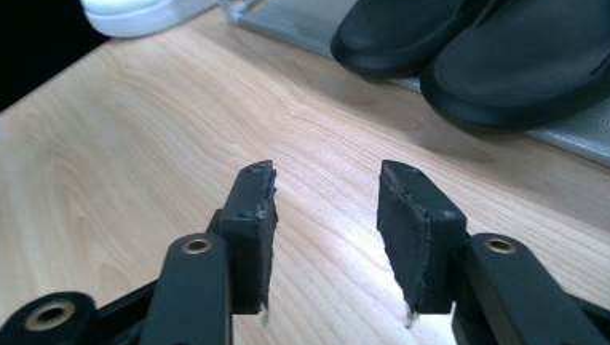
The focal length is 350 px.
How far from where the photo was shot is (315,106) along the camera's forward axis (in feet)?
0.915

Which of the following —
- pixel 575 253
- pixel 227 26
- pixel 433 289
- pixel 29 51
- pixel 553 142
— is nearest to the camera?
pixel 433 289

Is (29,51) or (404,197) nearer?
(404,197)

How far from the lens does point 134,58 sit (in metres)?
0.408

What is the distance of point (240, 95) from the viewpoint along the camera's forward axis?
31.4cm

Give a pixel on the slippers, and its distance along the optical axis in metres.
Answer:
[473, 34], 0.226 metres

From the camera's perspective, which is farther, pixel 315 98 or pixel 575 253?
pixel 315 98

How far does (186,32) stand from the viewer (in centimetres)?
41.1

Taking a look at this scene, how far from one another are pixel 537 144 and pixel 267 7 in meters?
0.305

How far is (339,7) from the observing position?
0.346 m

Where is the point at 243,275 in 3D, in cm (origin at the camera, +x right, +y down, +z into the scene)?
(-1.3, 2.2, 7.5)

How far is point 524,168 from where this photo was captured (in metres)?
0.203

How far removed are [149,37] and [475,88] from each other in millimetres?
396

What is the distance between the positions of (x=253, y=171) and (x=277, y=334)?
0.123 meters

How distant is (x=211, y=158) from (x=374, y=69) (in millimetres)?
141

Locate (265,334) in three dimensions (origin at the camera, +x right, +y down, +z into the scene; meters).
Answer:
(-0.021, 0.087, 0.187)

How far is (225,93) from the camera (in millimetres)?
321

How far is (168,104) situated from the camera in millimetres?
335
